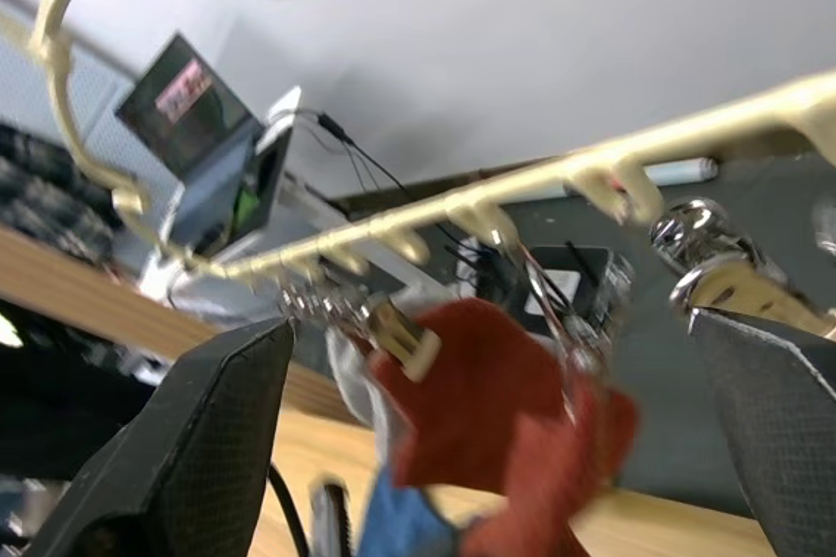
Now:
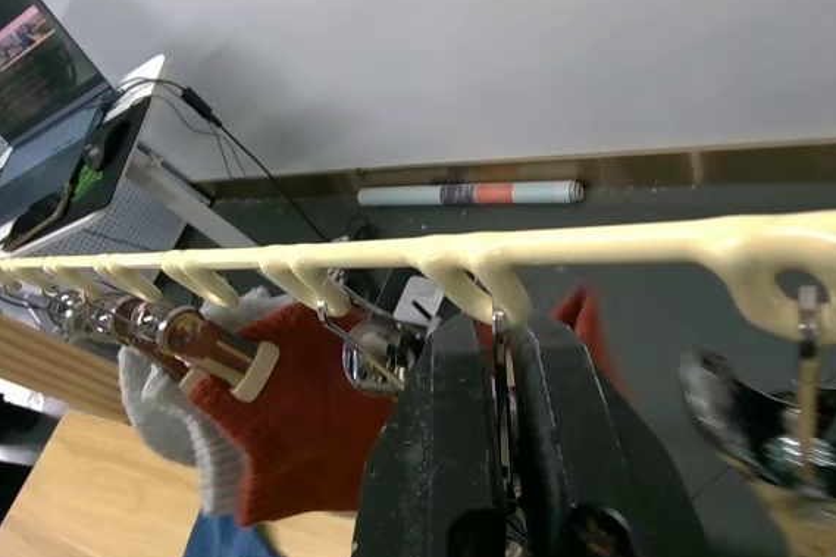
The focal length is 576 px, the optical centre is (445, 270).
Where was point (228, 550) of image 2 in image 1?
[400, 518]
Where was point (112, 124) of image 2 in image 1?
[263, 154]
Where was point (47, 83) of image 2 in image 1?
[205, 126]
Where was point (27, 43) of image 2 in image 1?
[191, 95]
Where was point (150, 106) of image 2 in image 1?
[292, 134]
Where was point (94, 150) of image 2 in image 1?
[250, 179]
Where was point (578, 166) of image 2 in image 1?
[708, 141]
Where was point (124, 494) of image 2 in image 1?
[306, 474]
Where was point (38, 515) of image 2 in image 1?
hidden
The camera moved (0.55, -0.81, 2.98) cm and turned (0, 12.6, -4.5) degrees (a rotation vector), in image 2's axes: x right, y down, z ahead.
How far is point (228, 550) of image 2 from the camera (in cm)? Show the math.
In image 1: (400, 518)
Lens distortion: small
Corrected for the turn = (400, 518) rotated by (0, -12.6, 4.5) degrees = (248, 520)
Shift in y = 520 - 550 = -30 px
Pixels from centre = 520 - 270 = 250 px
Depth = (focal length × move down - pixels from centre × move ahead) / shift = (576 × (-0.81) - 250 × 2.98) / (-30) = (-466.56 - 745) / (-30) = -1211.56 / (-30) = 40.4 cm
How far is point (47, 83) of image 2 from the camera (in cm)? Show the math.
In image 1: (205, 126)
Lens distortion: small
Corrected for the turn = (205, 126) rotated by (0, -12.6, 4.5) degrees = (53, 82)
Shift in x = 53 - 47 = 6 px, too small to triangulate
Estimated depth ≈ 111.6 cm
